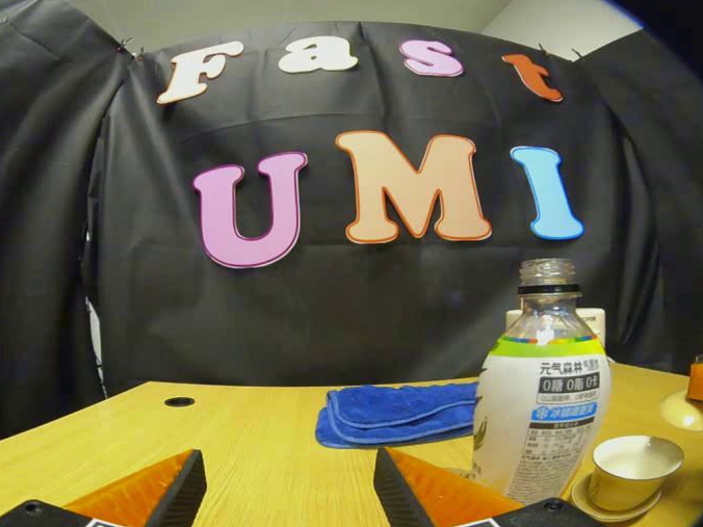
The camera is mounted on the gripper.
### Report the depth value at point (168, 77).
Its depth is about 86.1 centimeters.

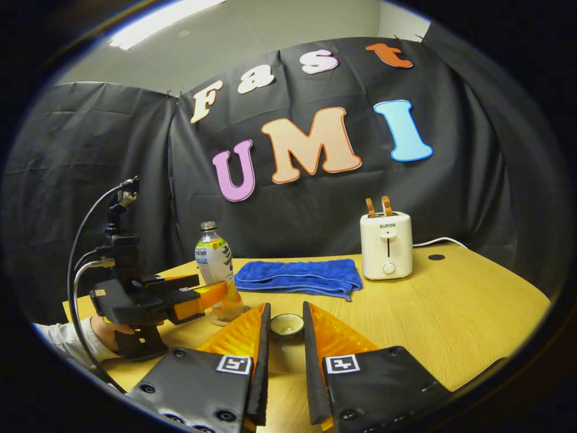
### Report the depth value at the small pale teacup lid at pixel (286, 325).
Its depth is about 12.0 centimeters.

